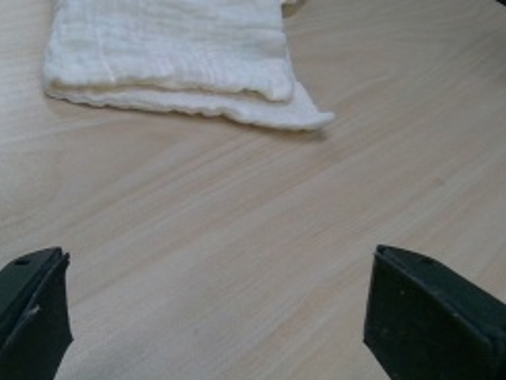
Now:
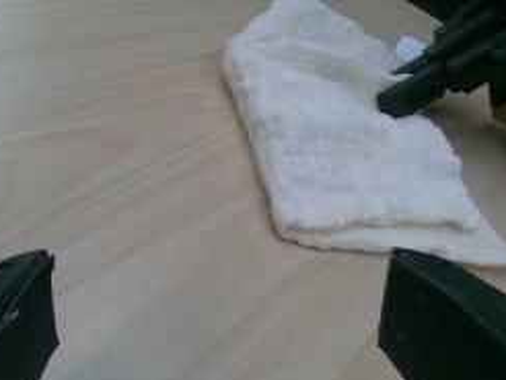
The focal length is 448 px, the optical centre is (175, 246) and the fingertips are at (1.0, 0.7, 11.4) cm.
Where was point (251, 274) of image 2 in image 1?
[300, 271]
